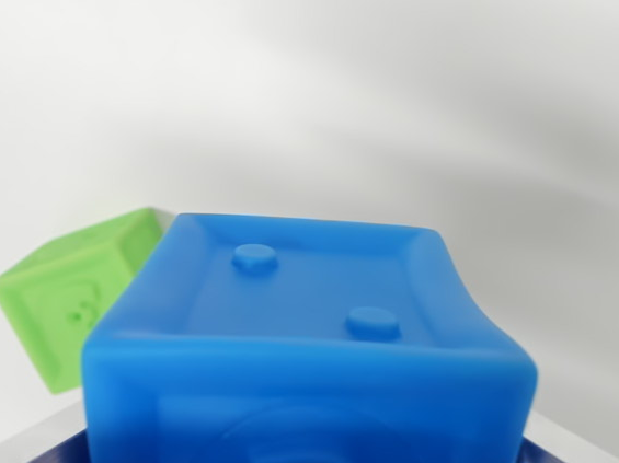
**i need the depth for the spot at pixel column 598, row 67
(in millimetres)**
It's about 244 mm away.

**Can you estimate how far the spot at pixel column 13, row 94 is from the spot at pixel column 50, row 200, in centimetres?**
Best guess: 5.0 cm.

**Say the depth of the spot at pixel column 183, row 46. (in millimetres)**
Estimated at 243 mm.

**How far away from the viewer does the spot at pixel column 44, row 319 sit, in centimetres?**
It's roughly 23.0 cm from the lens.

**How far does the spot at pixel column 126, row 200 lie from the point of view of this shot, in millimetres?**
The camera is 264 mm from the spot at pixel column 126, row 200.

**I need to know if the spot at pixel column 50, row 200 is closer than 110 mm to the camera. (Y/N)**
N

